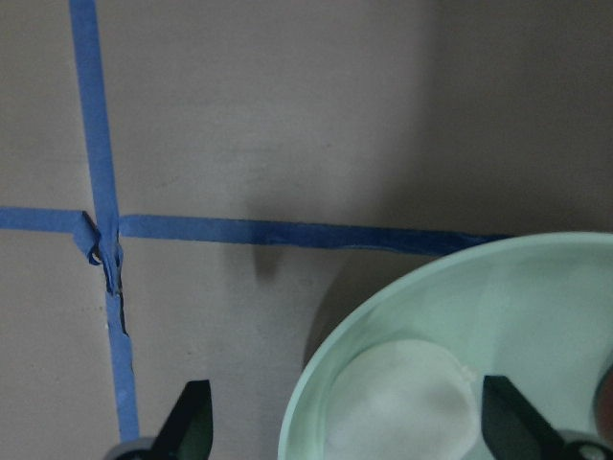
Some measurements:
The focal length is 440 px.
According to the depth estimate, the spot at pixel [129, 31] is 0.157 m from the camera.
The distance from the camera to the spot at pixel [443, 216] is 0.168 m.
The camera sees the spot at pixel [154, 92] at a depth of 0.163 m.
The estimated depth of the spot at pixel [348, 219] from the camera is 0.171 m.
